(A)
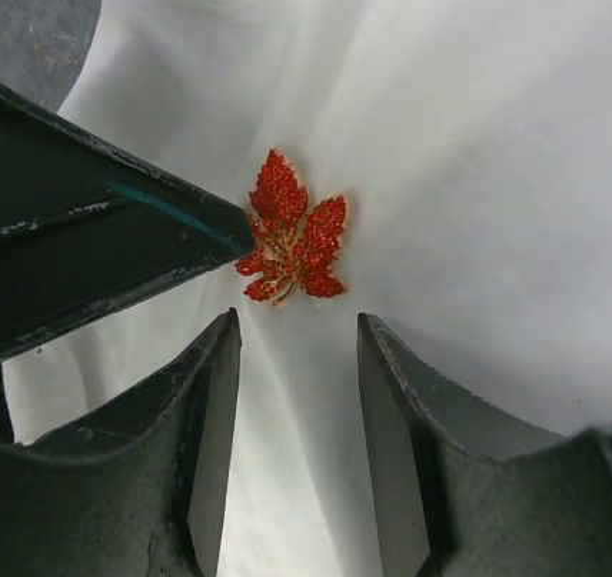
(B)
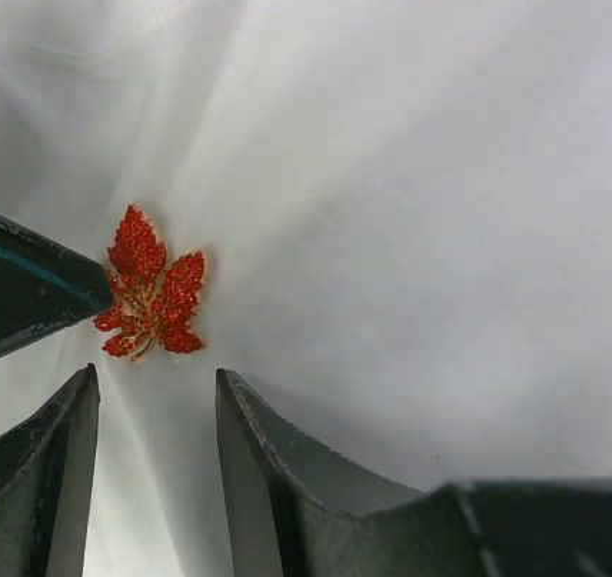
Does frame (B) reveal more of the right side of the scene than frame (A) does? Yes
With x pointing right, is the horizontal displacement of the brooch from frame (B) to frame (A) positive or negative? Positive
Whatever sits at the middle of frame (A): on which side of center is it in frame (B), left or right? Left
